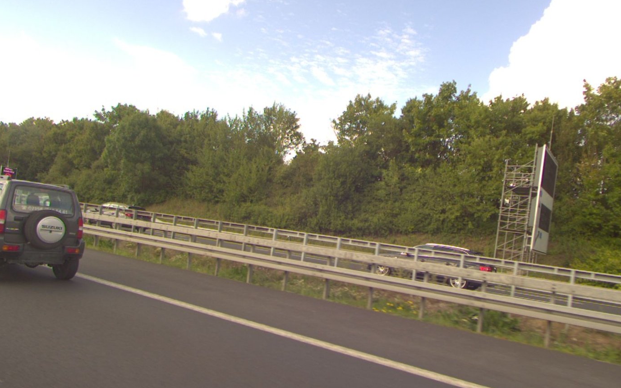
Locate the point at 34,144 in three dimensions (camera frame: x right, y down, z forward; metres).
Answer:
(-40.62, -6.79, 70.03)

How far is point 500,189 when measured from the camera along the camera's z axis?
3004 centimetres

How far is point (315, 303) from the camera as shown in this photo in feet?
31.5

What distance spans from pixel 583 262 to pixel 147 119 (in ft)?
144

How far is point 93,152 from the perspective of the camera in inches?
2458

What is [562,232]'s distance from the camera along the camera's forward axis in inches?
1136

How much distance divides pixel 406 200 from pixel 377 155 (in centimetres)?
574

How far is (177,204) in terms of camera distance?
49372 mm

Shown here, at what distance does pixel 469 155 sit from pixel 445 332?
25105 mm

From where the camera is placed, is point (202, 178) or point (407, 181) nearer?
point (407, 181)

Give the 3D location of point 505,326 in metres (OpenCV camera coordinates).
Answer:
(4.41, 2.85, 9.54)

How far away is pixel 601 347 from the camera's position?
8.17 m

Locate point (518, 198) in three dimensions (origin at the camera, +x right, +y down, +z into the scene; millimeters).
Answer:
(14181, 305, 29475)

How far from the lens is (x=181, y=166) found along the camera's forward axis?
168 ft

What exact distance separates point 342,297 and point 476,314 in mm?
3764

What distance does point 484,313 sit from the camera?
9215mm

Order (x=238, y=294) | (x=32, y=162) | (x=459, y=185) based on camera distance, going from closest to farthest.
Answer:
(x=238, y=294), (x=459, y=185), (x=32, y=162)

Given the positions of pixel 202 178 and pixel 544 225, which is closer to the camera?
pixel 544 225

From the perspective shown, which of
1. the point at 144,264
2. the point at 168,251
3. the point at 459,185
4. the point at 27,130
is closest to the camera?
the point at 144,264

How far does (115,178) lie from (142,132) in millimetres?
6672

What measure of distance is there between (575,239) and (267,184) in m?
27.5

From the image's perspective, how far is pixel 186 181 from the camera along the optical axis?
49927mm

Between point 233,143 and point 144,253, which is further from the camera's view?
point 233,143
